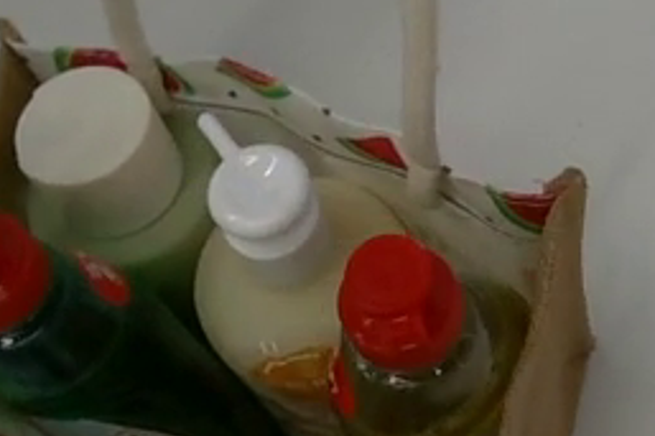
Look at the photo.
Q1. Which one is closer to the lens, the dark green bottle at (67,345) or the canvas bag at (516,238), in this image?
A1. the dark green bottle

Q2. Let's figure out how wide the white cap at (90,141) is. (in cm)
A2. 4.3 cm

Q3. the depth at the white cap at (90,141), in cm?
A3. 32.0 cm

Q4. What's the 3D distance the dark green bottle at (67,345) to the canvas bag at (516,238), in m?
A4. 0.141 m

